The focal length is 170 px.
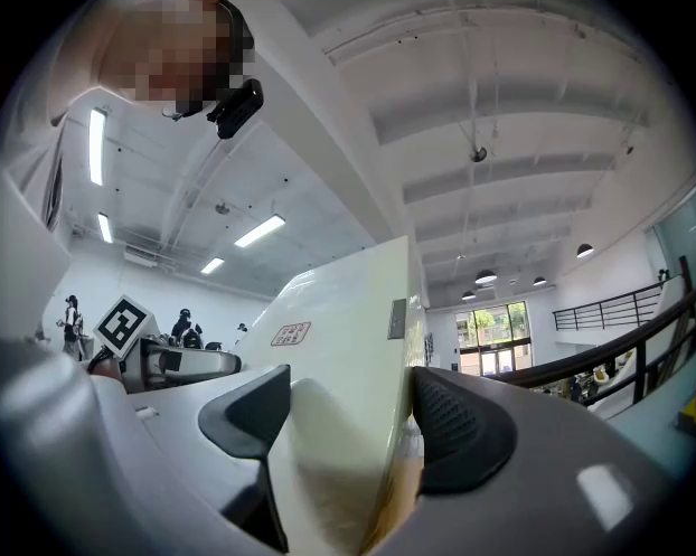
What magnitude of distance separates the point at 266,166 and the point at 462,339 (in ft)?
28.280

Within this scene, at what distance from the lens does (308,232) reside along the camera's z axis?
4249 millimetres

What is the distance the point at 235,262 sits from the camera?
5.268m

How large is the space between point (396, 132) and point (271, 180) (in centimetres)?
217.2

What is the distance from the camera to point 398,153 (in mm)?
2359

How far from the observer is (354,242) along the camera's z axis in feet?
16.014

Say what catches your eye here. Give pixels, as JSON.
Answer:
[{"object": "board", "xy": [340, 374]}]

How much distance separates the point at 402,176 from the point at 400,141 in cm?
92.3

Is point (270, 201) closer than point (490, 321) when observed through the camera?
Yes

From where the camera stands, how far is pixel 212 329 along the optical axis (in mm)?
4408

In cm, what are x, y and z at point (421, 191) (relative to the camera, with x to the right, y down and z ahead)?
(150.3, -178.3, 311.9)

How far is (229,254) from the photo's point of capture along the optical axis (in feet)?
15.645

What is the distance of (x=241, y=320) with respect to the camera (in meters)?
5.285

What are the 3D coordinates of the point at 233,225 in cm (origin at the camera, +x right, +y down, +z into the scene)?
(-279.4, -129.3, 359.5)

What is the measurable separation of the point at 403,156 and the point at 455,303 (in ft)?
21.243

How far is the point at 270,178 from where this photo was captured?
258.4 centimetres

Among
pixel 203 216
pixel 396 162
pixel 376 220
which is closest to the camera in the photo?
pixel 376 220

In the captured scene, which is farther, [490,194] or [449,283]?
[449,283]
